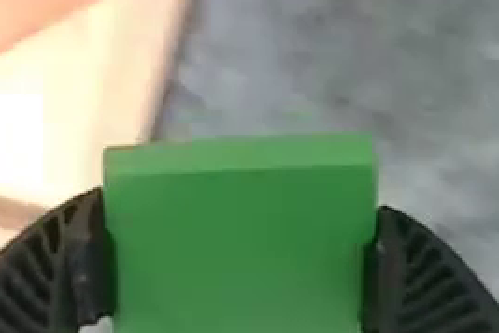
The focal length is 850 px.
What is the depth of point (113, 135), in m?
0.168
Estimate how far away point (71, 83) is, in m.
0.173
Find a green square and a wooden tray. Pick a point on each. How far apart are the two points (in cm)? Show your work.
Green square: pixel (242, 234), depth ~ 12.4 cm
Wooden tray: pixel (0, 139), depth ~ 17.5 cm
Difference in the image plane ~ 4.9 cm
Depth difference = 17.5 - 12.4 = 5.1 cm
Straight-line distance = sqrt(difference in the image plane**2 + depth difference**2) = sqrt(4.9**2 + 5.1**2) = 7.1 cm
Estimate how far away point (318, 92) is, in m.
0.176
